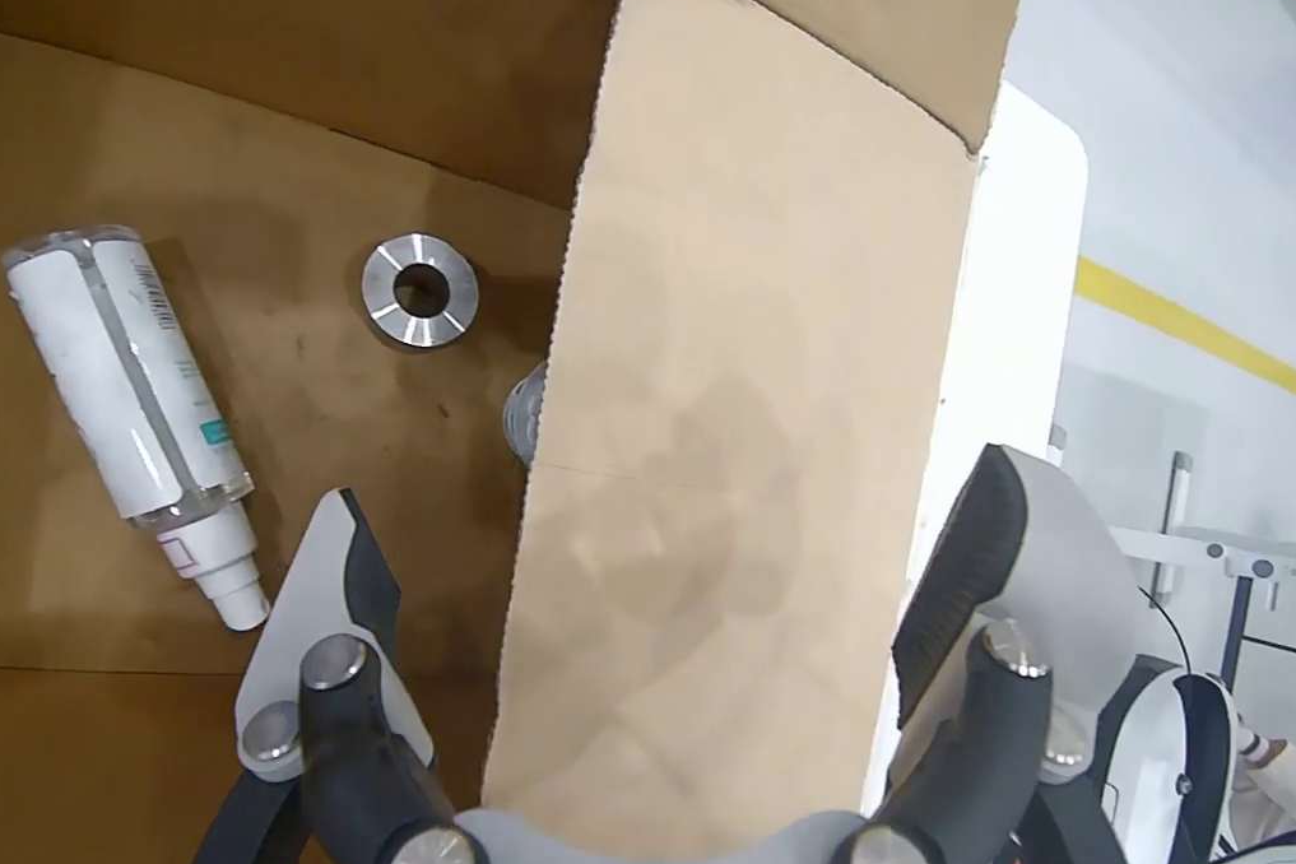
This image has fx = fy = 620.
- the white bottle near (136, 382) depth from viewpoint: 197 mm
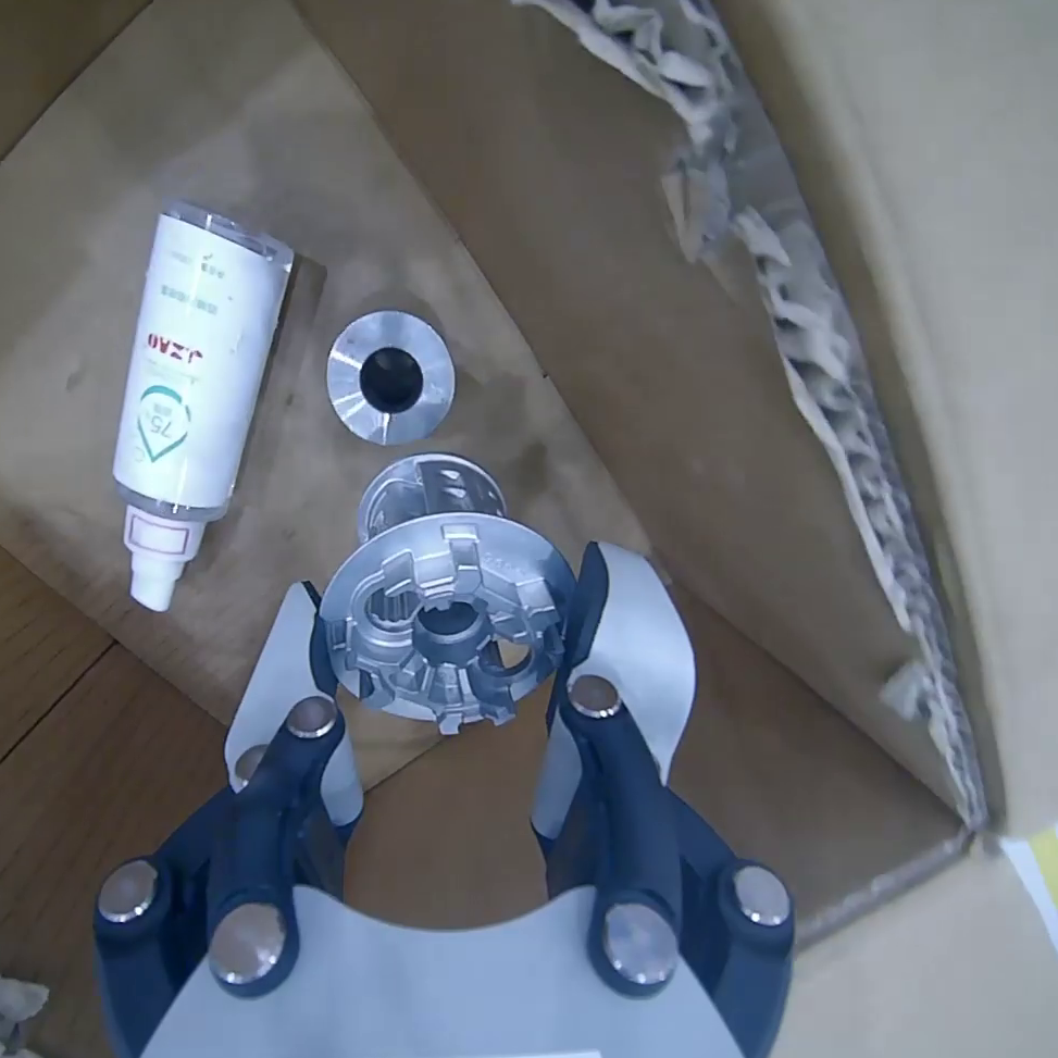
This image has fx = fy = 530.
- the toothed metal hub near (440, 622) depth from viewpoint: 119 mm
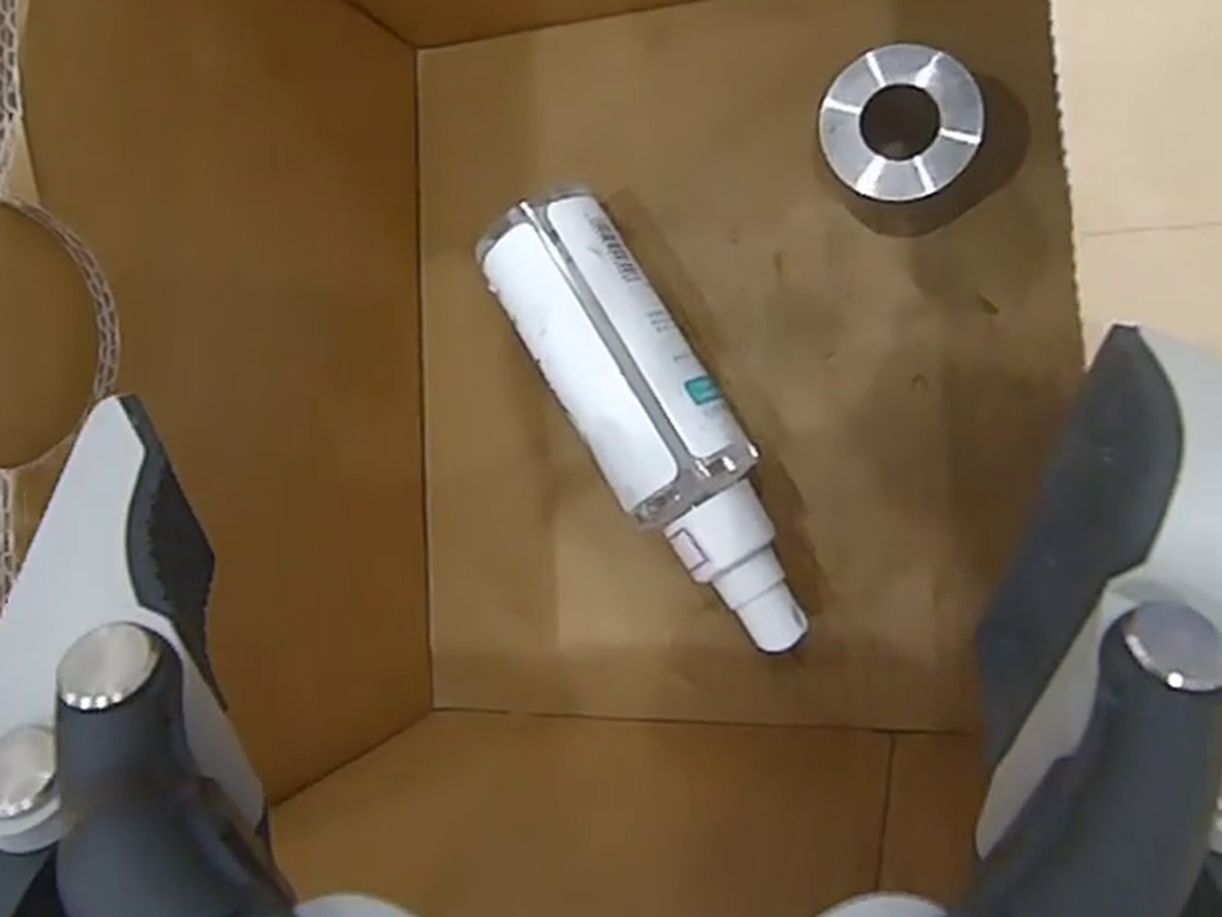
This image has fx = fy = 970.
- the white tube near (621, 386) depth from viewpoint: 261 mm
